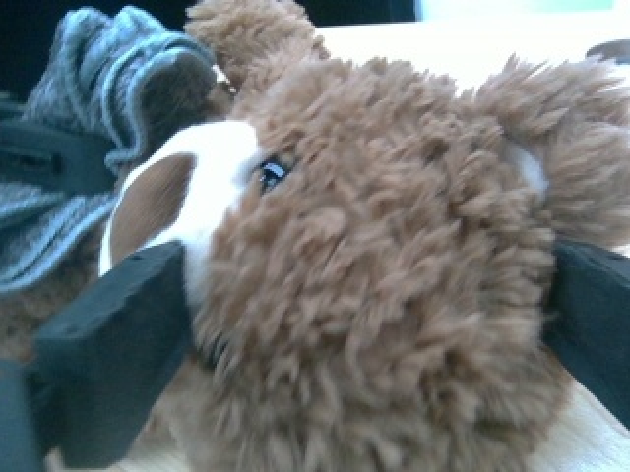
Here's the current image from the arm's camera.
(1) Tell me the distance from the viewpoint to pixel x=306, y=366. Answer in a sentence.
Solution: That's 0.076m.
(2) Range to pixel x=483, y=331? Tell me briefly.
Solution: Depth: 0.077m.
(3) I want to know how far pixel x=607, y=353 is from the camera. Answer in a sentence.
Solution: Pixel x=607, y=353 sits about 0.071m away.
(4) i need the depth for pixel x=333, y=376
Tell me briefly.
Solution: Roughly 0.075m from the viewpoint.
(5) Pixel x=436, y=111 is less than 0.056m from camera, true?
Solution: no
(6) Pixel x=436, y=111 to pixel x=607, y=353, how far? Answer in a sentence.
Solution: They're about 0.052m apart.
